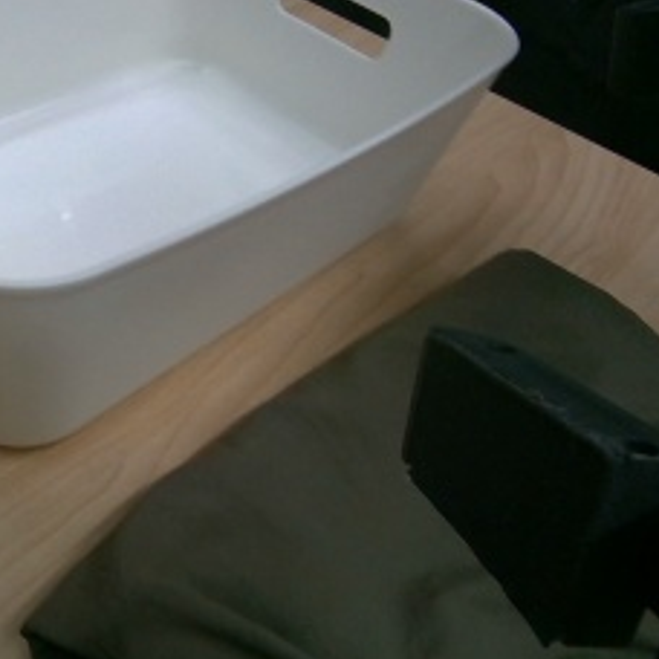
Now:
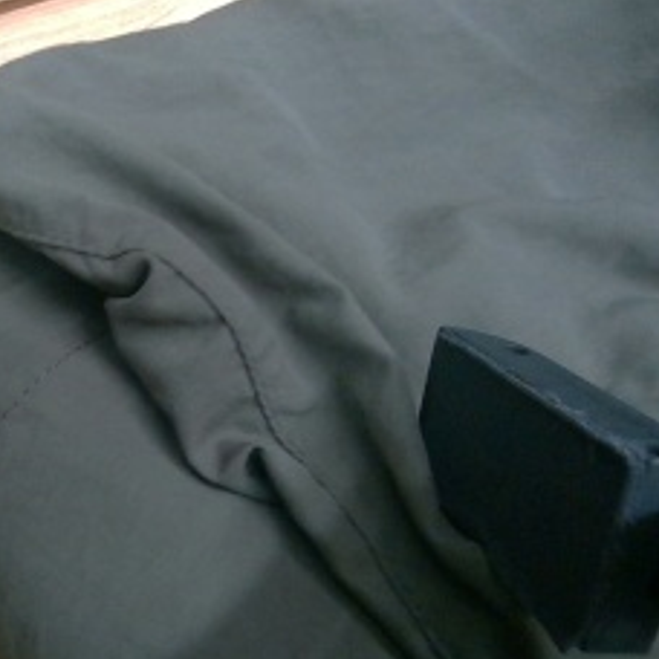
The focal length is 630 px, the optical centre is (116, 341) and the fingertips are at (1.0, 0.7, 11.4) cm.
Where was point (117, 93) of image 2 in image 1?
[182, 527]
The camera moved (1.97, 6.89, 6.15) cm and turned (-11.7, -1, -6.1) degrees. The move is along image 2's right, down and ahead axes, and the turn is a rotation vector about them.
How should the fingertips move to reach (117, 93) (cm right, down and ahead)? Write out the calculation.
Match in image 1: (182, 527)
Lens distortion: small
Without the rotation = (182, 527) rotated by (11.7, 1, 6.1) degrees = (178, 400)
Parallax in y = 400 − 93 = 307 px
Pixels from centre = 400 − 341 = 59 px
Depth = (focal length × move down − pixels from centre × move ahead) / parallax = (630 × 6.89 − 59 × 6.15) / 307 = (4340.7 − 362.85) / 307 = 3977.85 / 307 = 13.0 cm
Right of the camera = (x − centre x) × depth / focal length = (117 − 116) × 13.0 / 630 = 0.0 cm
Down from the camera = (y − centre y) × depth / focal length = (93 − 341) × 13.0 / 630 = -5.1 cm
Offset = (right, down, depth) − fingertips = (0.0, -5.1, 13.0) − (1.0, 0.7, 11.4) = (-1.0, -5.8, 1.6) cm
Would closing now pinch that exact spot? no
